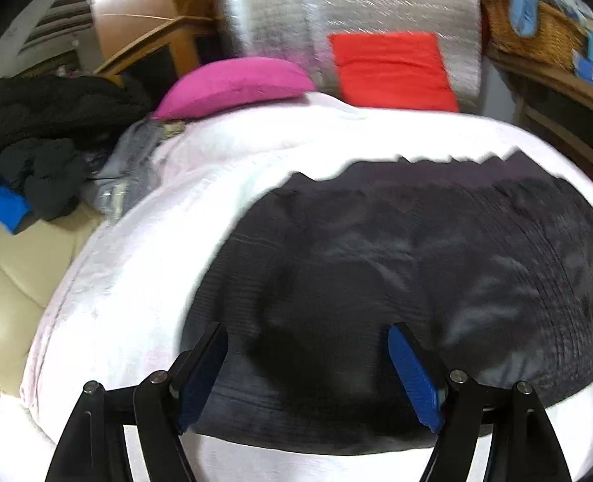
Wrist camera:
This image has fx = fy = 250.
Relative to the camera, the spot at column 277, row 196 sits at a depth of 24.9 centimeters.
Relative to the camera, the spot at column 290, row 139 sits at a depth of 50.7 centimeters.
Relative to the camera, the spot at column 336, row 287 sits at a depth of 14.5 centimeters.
Relative to the camera, the spot at column 190, row 376 sits at a depth of 7.0 centimeters.
